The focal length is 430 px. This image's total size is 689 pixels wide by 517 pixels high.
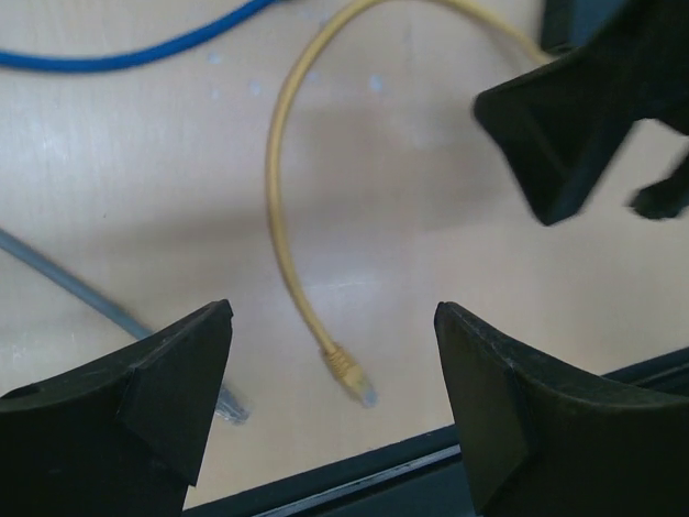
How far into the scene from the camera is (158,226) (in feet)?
0.690

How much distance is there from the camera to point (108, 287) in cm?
20.5

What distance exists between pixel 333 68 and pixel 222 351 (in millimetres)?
167

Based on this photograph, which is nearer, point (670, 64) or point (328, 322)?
point (670, 64)

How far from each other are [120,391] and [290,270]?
161mm

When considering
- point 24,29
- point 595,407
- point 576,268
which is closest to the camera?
point 595,407

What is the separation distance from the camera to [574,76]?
14.7cm

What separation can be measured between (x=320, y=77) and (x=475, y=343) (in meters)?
0.179

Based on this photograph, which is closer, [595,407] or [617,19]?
[595,407]

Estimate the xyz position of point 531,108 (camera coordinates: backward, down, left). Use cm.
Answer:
(-17.1, -6.0, -7.5)

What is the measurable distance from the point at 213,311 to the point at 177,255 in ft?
0.308

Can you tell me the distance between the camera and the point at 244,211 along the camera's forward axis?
22.6cm

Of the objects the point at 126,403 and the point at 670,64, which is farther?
the point at 670,64

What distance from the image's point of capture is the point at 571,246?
32.8cm

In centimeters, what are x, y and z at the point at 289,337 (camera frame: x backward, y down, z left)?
(-24.5, 4.5, 3.1)

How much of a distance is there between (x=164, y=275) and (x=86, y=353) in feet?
0.167

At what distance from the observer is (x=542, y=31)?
11.30 inches

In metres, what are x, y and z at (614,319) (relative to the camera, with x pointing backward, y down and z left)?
(-0.361, 0.052, -0.231)

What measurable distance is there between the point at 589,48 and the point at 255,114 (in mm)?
151

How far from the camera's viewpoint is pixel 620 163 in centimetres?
33.7

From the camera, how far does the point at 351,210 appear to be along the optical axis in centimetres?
25.0

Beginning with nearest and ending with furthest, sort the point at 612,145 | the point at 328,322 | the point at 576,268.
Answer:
the point at 612,145 < the point at 328,322 < the point at 576,268

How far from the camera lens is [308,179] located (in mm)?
237
